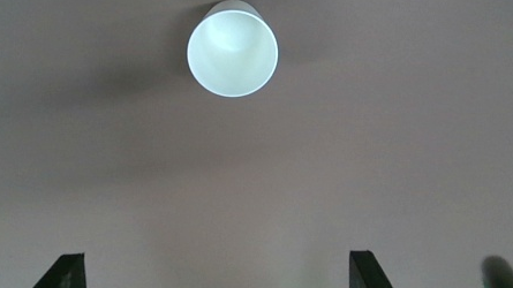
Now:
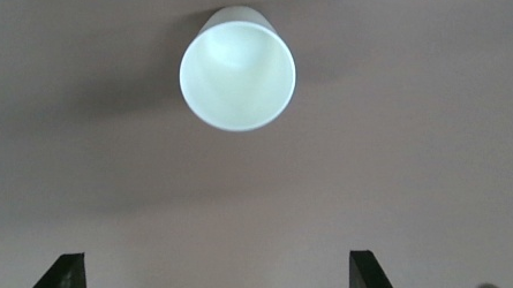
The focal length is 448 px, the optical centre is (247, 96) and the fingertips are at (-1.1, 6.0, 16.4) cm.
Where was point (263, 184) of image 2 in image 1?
[257, 149]
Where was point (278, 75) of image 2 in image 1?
[265, 53]
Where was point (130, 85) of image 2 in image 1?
[146, 66]
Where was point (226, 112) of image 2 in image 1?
[225, 83]
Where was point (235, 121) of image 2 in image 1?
[232, 90]
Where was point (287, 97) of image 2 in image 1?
[272, 70]
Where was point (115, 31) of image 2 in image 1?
[133, 22]
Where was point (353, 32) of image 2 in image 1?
[327, 20]
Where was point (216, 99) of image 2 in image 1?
[216, 74]
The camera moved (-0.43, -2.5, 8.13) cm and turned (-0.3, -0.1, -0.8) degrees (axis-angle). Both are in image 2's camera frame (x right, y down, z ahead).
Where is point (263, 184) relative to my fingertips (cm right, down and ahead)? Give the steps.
Match in image 1: (257, 149)
Lens distortion: small
Without the rotation = (257, 149) rotated by (0.3, 0.1, 0.8) degrees = (257, 147)
Shift in y = 147 - 184 = -37 px
Pixels from centre = 147 - 96 = 51 px
Depth = (focal length · move down - pixels from centre · move ahead) / shift = (448 · (-2.5) - 51 · 8.13) / (-37) = (-1120 - 414.63) / (-37) = -1534.63 / (-37) = 41.5 cm
Right of the camera = (x - centre x) · depth / focal length = (263 - 247) · 41.5 / 448 = 1.5 cm
Down from the camera = (y - centre y) · depth / focal length = (184 - 96) · 41.5 / 448 = 8.2 cm
From the fingertips = (right, down, depth) - fingertips = (1.5, 8.2, 41.5) - (-1.1, 6.0, 16.4) = (2.6, 2.2, 25.1) cm
Would closing now pinch that exact spot? no
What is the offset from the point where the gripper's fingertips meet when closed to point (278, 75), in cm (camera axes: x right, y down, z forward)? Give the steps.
Match in image 1: (265, 53)
Lens distortion: small
Without the rotation = (265, 53) rotated by (0.3, 0.1, 0.8) degrees = (266, 51)
Shift in y = 51 - 75 = -24 px
Pixels from centre = 51 - 96 = -45 px
Depth = (focal length · move down - pixels from centre · move ahead) / shift = (448 · (-2.5) - (-45) · 8.13) / (-24) = (-1120 - (-365.85)) / (-24) = -754.15 / (-24) = 31.4 cm
Right of the camera = (x - centre x) · depth / focal length = (278 - 247) · 31.4 / 448 = 2.2 cm
Down from the camera = (y - centre y) · depth / focal length = (75 - 96) · 31.4 / 448 = -1.5 cm
From the fingertips = (right, down, depth) - fingertips = (2.2, -1.5, 31.4) - (-1.1, 6.0, 16.4) = (3.3, -7.5, 15.0) cm
Would closing now pinch that exact spot? no
